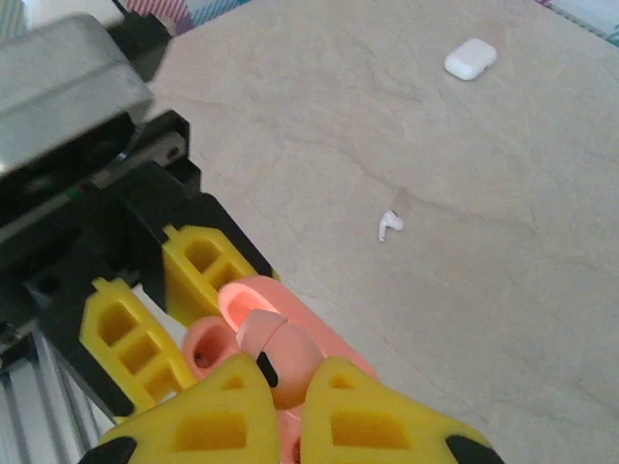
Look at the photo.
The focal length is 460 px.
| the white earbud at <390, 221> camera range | 457 mm |
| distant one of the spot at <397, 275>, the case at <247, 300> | the spot at <397, 275> |
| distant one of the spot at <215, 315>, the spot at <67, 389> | the spot at <67, 389> |
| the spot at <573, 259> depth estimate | 431 mm |
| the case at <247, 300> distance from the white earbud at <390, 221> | 337 mm |
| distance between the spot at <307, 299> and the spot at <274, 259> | 54 mm |
